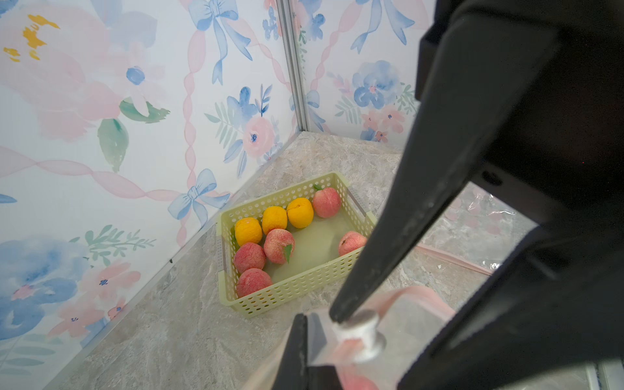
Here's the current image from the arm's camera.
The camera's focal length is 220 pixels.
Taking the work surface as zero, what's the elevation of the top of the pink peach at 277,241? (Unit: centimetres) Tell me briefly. It reaches 6.5 cm.
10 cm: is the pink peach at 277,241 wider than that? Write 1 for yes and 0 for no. 0
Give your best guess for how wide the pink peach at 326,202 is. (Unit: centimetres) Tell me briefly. About 6.5 cm, judging by the image.
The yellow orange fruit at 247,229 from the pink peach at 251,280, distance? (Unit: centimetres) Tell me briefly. Estimated: 11.7 cm.
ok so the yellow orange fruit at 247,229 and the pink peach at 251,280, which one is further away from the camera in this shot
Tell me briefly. The yellow orange fruit, by depth.
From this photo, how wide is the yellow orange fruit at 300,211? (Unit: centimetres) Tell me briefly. Close to 6.0 cm.
